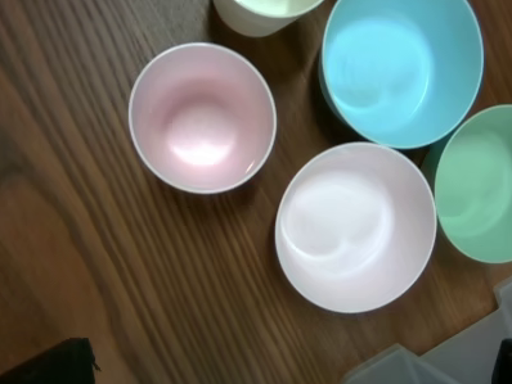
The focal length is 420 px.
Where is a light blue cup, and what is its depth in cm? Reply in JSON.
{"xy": [403, 54], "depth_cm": 32.3}
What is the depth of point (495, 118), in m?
0.324
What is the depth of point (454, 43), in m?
0.304
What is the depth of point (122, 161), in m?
0.288
